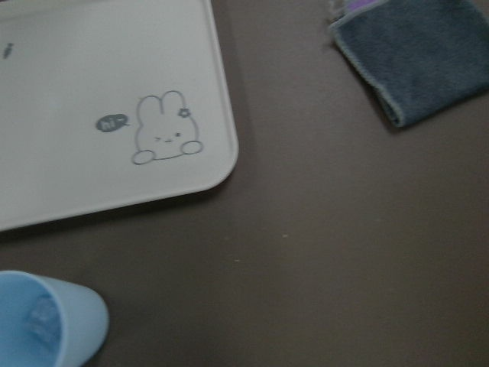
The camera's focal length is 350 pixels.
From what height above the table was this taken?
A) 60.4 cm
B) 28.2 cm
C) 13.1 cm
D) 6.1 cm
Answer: B
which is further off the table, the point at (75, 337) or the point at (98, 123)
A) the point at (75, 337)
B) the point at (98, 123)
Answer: A
